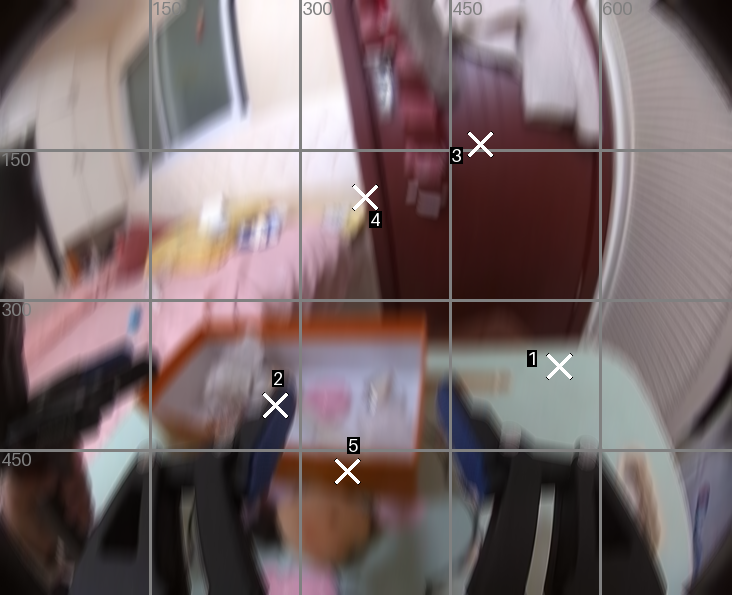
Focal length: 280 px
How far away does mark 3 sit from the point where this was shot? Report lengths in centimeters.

~64.9 centimetres

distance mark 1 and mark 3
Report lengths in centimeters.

~68.1 centimetres

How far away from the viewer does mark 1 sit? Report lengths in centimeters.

~23.3 centimetres

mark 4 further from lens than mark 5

yep

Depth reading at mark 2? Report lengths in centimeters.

~9.1 centimetres

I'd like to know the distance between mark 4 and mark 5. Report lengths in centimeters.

~85.5 centimetres

